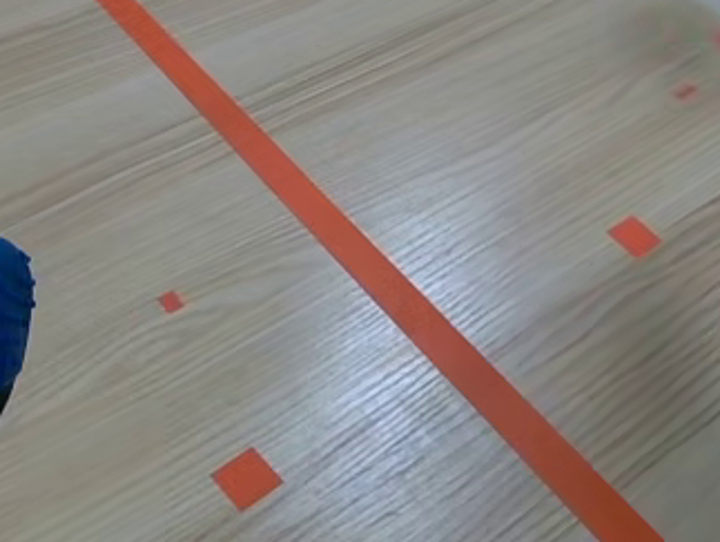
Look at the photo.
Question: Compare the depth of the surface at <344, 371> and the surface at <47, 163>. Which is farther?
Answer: surface at <47, 163>

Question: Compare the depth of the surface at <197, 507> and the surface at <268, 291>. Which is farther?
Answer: surface at <268, 291>

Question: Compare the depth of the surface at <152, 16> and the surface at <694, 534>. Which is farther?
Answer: surface at <152, 16>

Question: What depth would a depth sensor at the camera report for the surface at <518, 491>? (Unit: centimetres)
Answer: 33

